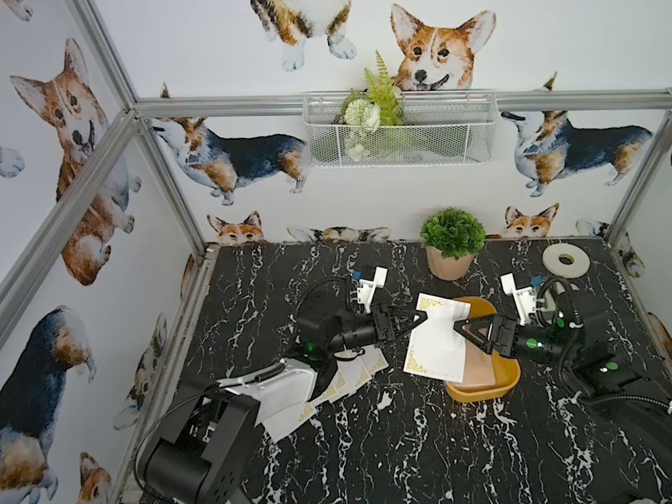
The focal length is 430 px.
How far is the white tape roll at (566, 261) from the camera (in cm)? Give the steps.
Real span ~ 13.0 cm
Edge pixels: (542, 261), (590, 261)
Apparent span = 590 - 542 = 48 px
Depth = focal length * real span / apparent span = 430 * 13.0 / 48 = 116.5 cm
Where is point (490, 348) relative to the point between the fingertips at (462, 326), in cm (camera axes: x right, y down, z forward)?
2.8, 2.5, -8.9
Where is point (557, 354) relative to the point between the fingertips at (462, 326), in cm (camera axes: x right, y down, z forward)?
12.8, 3.2, -10.2
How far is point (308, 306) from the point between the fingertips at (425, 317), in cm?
22.1
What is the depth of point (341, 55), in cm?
88.4
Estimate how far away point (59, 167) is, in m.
0.736
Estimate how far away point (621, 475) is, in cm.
83.9
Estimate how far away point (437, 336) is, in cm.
78.4
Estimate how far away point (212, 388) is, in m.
0.503
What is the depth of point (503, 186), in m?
1.144
